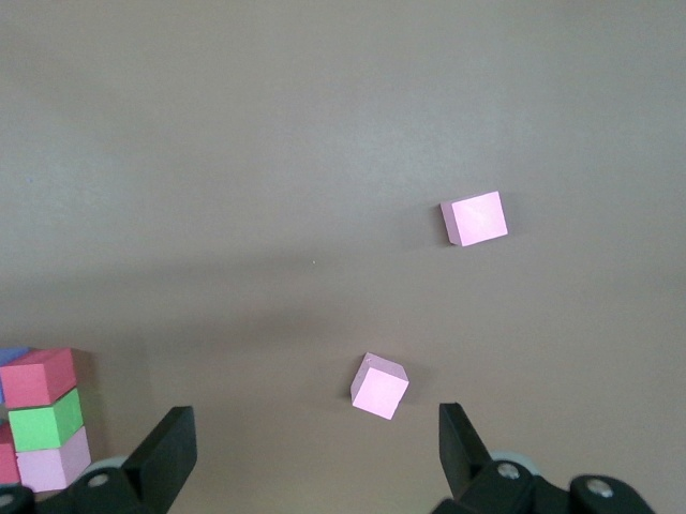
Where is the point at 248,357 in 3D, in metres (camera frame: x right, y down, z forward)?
(-0.146, 0.148, 0.623)

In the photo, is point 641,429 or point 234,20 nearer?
point 234,20

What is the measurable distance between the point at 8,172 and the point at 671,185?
950 millimetres

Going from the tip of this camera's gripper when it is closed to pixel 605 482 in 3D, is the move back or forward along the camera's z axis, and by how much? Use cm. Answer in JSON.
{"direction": "back", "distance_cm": 6.8}

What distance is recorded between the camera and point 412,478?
2.150 ft

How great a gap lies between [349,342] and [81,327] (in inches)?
15.74

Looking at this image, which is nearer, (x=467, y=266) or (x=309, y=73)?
(x=309, y=73)

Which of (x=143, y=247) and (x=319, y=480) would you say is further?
(x=319, y=480)

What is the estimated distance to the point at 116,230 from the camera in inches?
23.36

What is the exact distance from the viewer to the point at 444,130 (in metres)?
0.581

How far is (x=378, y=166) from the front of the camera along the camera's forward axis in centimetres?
58.7

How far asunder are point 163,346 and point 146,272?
0.114 meters

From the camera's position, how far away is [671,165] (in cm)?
59.3

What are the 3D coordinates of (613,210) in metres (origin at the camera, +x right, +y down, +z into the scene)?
(0.392, -0.071, 0.601)

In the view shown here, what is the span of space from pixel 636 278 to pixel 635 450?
280mm

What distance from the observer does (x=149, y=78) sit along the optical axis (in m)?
0.565

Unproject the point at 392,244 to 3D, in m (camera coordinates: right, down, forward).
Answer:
(0.069, -0.020, 0.603)

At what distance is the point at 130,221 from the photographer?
0.592 meters

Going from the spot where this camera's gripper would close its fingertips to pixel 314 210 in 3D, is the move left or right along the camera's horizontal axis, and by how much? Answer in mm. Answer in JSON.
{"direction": "left", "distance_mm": 33}

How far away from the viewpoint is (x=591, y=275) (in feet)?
2.014

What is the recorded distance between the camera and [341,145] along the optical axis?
1.910 ft

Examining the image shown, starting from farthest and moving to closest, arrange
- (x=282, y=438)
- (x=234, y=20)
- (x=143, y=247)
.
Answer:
(x=282, y=438) > (x=143, y=247) > (x=234, y=20)

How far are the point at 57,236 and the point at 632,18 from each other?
863mm

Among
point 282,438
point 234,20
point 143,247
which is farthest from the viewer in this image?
point 282,438

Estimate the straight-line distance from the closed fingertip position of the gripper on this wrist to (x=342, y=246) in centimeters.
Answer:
44.5

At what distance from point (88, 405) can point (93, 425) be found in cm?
3.4

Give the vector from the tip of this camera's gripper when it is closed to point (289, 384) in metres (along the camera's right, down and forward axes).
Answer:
(-0.073, 0.132, 0.466)
